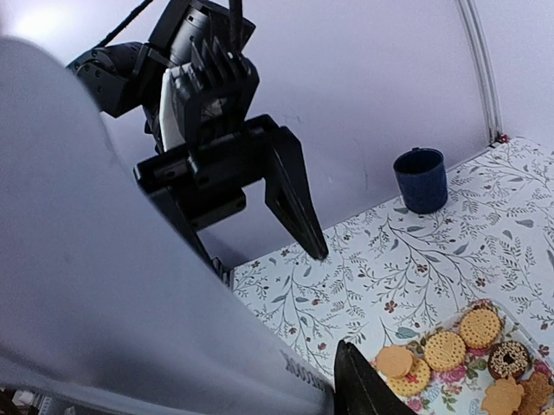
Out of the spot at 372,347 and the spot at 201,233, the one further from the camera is the spot at 201,233.
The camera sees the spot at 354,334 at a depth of 34.8 cm.
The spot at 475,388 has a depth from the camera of 21.0 cm.
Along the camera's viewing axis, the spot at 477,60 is 48.7 cm out.
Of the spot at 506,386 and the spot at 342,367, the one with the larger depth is the spot at 506,386.
